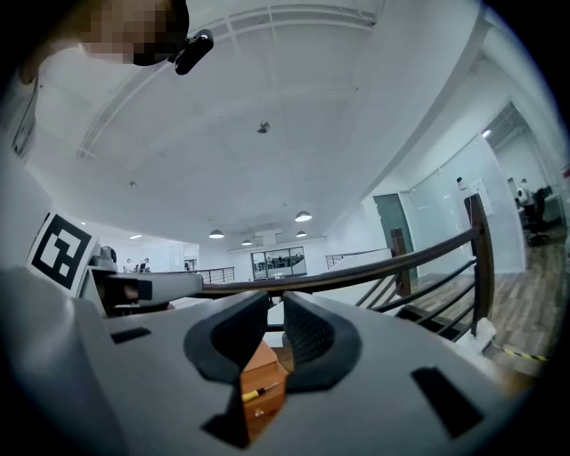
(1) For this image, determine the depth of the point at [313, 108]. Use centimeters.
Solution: Maybe 179.7 cm.
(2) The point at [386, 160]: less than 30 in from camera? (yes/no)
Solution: No.
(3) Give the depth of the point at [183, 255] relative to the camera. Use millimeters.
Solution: Close to 5033 mm.
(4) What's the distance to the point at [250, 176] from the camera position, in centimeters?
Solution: Around 335.8 cm.
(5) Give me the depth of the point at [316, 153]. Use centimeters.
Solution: Depth: 285.9 cm.
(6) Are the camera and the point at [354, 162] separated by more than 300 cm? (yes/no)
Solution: No.
